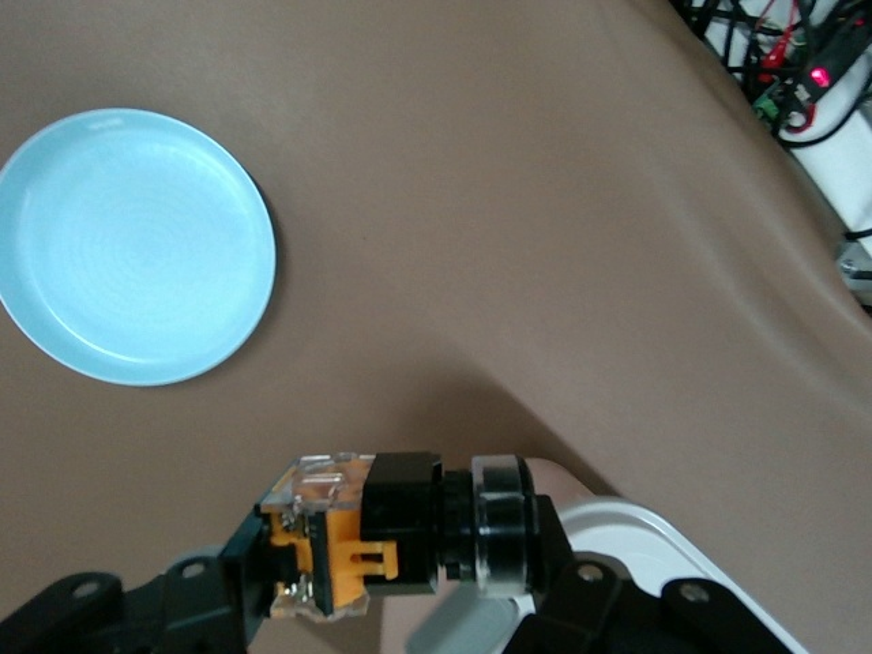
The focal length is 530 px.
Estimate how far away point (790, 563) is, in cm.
48.7
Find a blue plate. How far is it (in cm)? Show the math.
Location: (131, 247)
Edges: (138, 111), (138, 384)
Apparent size = 384 - 111 = 273 px
True size ≈ 18.7 cm
Depth = focal length · true size / apparent size = 530 · 18.7 / 273 = 36.3 cm
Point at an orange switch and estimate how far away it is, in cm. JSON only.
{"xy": [352, 533], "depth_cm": 12.3}
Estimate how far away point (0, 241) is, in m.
0.351
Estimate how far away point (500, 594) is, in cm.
13.1
